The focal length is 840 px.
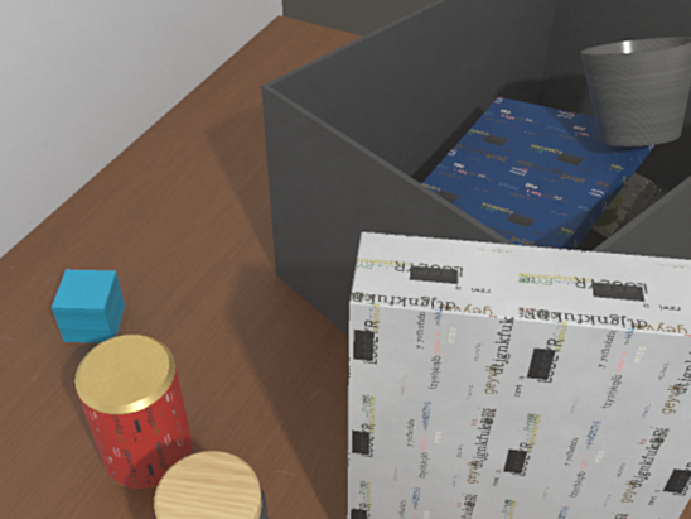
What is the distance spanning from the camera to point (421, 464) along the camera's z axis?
523mm

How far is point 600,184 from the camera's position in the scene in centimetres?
72.9

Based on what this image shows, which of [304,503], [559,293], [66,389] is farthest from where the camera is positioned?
[66,389]

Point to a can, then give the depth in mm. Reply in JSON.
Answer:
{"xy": [134, 408], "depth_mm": 588}

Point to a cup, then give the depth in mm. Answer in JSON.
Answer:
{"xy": [639, 89], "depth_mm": 678}

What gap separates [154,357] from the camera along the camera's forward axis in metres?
0.618

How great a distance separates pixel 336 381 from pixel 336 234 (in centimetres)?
13.4

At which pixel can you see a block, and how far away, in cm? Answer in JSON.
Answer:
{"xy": [88, 306], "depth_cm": 73.9}

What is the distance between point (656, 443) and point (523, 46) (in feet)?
1.814

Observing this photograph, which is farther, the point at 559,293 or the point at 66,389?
the point at 66,389

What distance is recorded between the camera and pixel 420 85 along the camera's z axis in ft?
2.708

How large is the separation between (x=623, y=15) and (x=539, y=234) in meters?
0.294

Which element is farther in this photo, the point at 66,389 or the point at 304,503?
the point at 66,389

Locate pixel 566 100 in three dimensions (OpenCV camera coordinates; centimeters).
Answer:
(25.1, -18.1, 97.1)

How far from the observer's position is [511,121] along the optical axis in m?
0.822

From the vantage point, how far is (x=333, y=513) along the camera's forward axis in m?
0.650

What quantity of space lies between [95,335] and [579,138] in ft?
1.571

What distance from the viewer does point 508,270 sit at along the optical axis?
44.5cm

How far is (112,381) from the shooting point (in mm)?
602

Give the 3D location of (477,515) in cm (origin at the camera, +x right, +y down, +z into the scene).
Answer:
(8.6, 16.9, 55.7)
